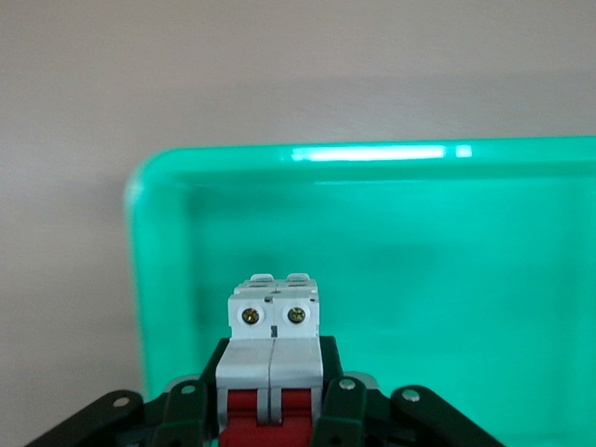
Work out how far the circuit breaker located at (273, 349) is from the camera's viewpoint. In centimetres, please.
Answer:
Depth: 14 centimetres.
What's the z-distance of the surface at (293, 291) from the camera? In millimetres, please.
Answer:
Depth: 155 millimetres.
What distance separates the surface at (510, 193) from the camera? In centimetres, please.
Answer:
I'd estimate 24 centimetres.
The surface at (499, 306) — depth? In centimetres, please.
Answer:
Looks like 25 centimetres.
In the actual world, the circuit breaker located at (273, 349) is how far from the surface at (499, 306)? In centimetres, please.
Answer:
19 centimetres
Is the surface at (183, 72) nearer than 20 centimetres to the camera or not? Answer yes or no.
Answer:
no
